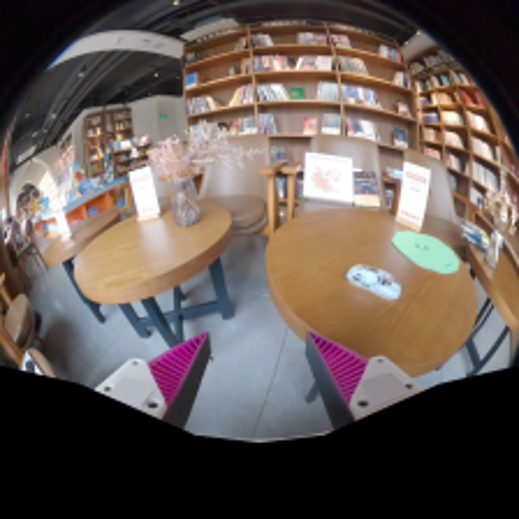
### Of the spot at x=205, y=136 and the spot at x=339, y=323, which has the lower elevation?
spot at x=339, y=323

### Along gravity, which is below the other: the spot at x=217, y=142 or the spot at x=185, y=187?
spot at x=185, y=187

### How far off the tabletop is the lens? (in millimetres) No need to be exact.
245

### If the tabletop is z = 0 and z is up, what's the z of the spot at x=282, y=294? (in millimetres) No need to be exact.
0

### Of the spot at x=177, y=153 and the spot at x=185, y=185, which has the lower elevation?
spot at x=185, y=185

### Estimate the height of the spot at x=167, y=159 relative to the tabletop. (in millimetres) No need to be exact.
227

